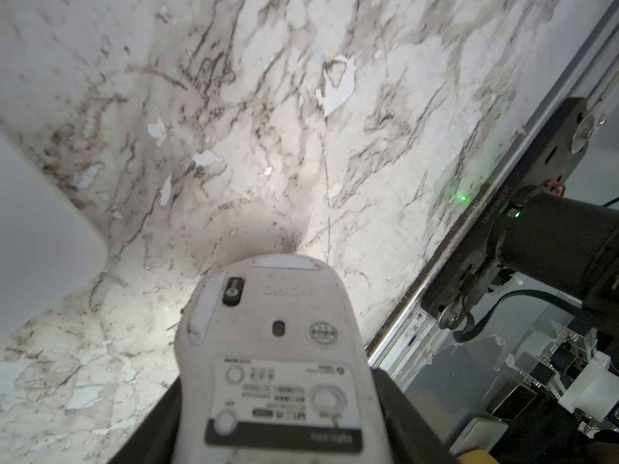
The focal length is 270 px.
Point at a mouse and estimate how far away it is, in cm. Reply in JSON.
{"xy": [279, 360], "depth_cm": 7.2}
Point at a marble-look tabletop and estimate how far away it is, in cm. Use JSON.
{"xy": [267, 132], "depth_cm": 11.9}
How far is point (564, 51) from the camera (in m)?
0.193
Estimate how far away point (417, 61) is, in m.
0.140
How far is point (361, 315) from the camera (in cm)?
20.4
